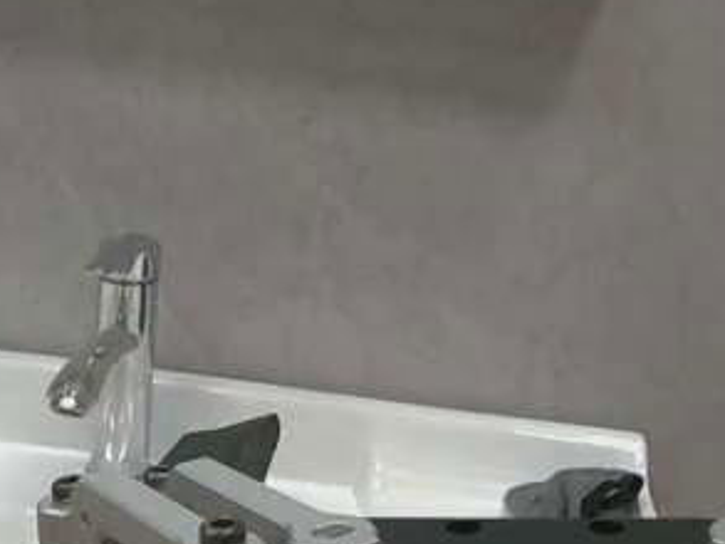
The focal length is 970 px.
Operator: need distance the point at (557, 441) to the point at (654, 159)
Give it in centimeters. Answer in JSON.
Robot: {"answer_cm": 23.7}
Operator: need distance the point at (231, 159) to the point at (669, 87)
Give it in centimeters. Answer in JSON.
Robot: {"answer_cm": 34.8}
Operator: need distance the point at (708, 216) to the point at (399, 347)
Give it in centimeters. Answer in JSON.
Robot: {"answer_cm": 27.1}
Operator: Tell me how far into the scene the point at (654, 159) sits, measured from the camera. Give it in centimeters. Answer in JSON.
Robot: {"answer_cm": 73.9}
Operator: Less than 130 centimeters between the lens and the point at (669, 87)? Answer in JSON.
Robot: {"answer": true}
Operator: What distance separates the point at (231, 159) from the camera in centimeters? Answer in JSON.
Robot: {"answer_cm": 76.8}
Operator: Give me the depth of the point at (557, 441). Give it in centimeters. Answer in JSON.
Robot: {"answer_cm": 76.6}
